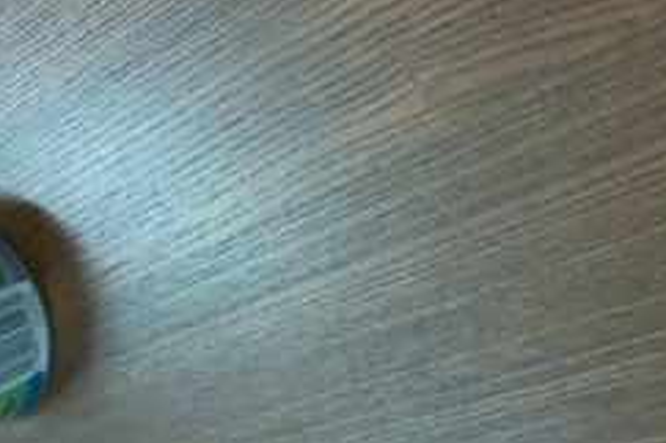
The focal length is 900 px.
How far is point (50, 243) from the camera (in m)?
0.269
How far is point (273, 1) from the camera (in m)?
0.223
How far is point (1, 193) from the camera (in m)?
0.271
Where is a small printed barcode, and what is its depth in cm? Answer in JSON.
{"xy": [9, 320], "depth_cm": 25.9}
